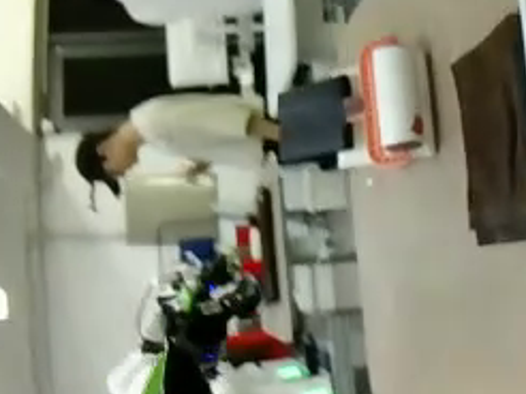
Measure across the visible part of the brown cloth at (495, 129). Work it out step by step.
True span ≈ 16.9 cm
Edge pixels: (485, 36), (509, 240)
Apparent span = sqrt((509 - 485)^2 + (240 - 36)^2) = 205 px
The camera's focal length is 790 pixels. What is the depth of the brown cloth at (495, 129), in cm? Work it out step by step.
Depth = focal length * true span / apparent span = 790 * 16.9 / 205 = 65.1 cm
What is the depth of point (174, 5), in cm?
371.1
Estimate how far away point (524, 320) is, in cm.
60.5
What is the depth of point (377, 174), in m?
1.082
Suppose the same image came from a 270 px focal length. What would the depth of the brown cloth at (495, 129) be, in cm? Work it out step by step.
Depth = focal length * true span / apparent span = 270 * 16.9 / 205 = 22.3 cm
